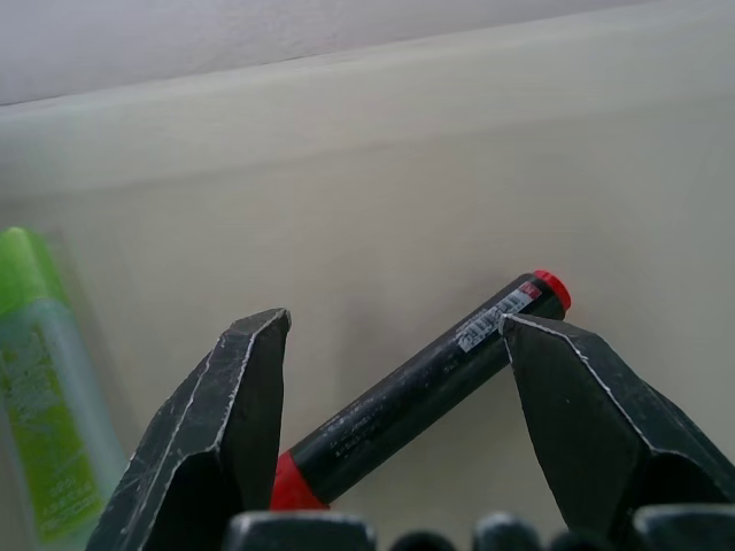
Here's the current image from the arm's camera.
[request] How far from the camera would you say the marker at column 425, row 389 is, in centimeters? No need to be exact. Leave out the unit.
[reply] 11
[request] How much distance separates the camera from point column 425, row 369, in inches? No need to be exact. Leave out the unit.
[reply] 5
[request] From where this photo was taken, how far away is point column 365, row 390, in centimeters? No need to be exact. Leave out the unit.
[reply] 12
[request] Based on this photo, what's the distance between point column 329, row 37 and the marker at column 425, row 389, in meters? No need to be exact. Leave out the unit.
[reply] 0.13
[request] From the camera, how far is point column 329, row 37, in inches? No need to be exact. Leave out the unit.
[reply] 7
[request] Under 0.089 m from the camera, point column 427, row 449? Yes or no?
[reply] no
